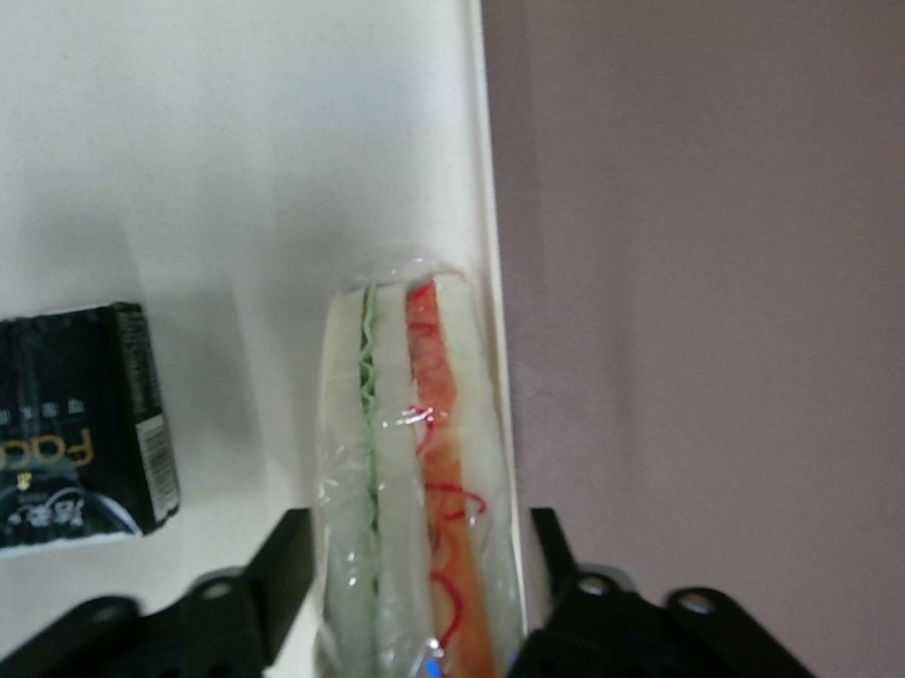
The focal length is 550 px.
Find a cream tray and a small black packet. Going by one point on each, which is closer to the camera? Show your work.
Cream tray: at (214, 170), depth ≈ 18.9 cm
Small black packet: at (79, 423), depth ≈ 16.0 cm
Comparison: 16.0 < 18.9
Answer: small black packet
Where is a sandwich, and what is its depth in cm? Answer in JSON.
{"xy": [419, 466], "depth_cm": 15.1}
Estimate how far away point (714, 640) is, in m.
0.086
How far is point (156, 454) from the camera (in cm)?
17.7
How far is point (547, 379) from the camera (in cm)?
20.6
